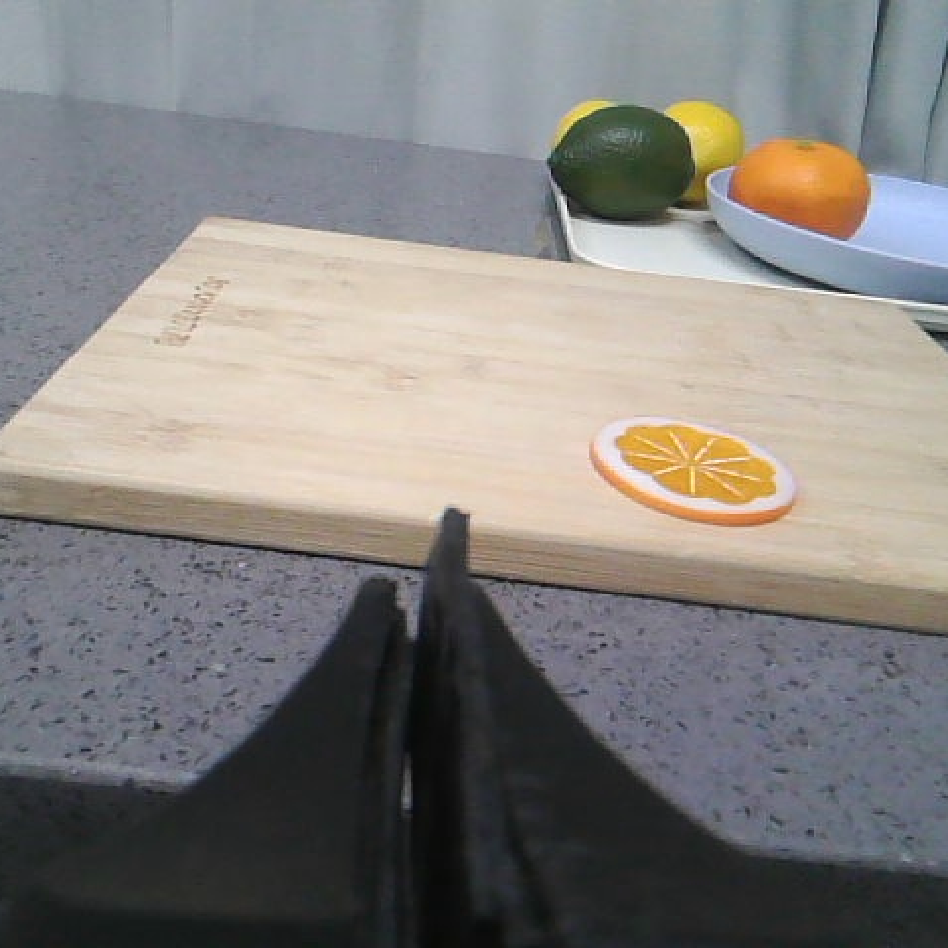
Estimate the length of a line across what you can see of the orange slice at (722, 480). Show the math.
True size ≈ 5.8 cm
Edge pixels: (594, 443), (795, 501)
Apparent size = √((795 - 594)² + (501 - 443)²) = 209 px
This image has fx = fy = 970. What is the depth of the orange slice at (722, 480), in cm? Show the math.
Distance from the camera = focal length · true size / apparent size = 970 · 5.8 / 209 = 26.9 cm
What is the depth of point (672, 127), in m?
0.581
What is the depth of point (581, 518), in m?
0.259
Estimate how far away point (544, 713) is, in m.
0.087
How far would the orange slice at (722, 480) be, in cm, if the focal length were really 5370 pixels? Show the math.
Distance from the camera = focal length · true size / apparent size = 5370 · 5.8 / 209 = 149.0 cm
